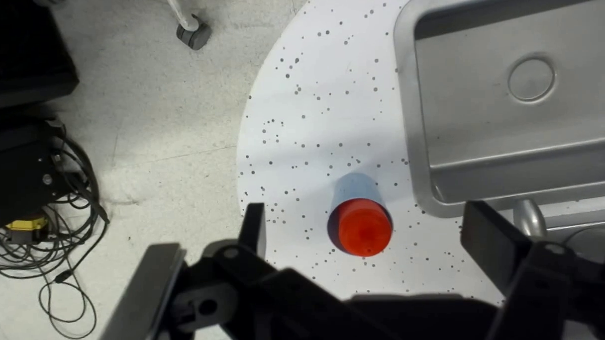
If you stretched a string from the red bottle at [365, 230] straight to the spot at pixel [315, 243], how long would it be?
A. 11.2 centimetres
B. 7.4 centimetres
A.
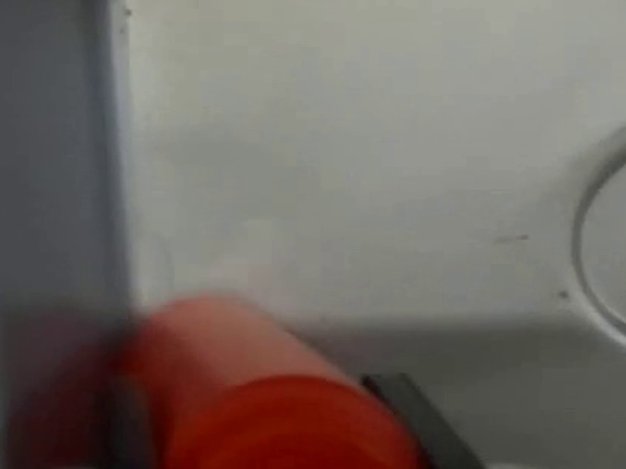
If you stretched a string from the spot at pixel [199, 8] straight to the spot at pixel [376, 125], how long would it be?
A. 3.9 centimetres
B. 5.5 centimetres
A.
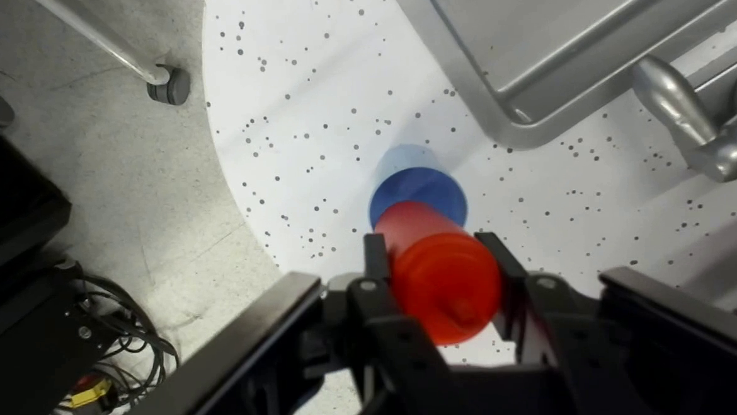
If you stretched a string from the red sauce bottle at [448, 287] straight to the spot at pixel [707, 122], how long would it be?
A. 17.3 centimetres
B. 30.4 centimetres
A.
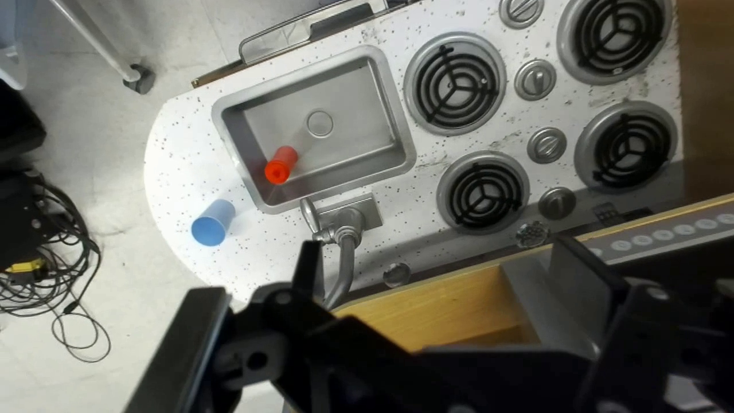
If you stretched a string from the blue cup at [213, 223] straight to the sink at [356, 109], how long would it be?
A. 26.2 centimetres
B. 17.5 centimetres
A.
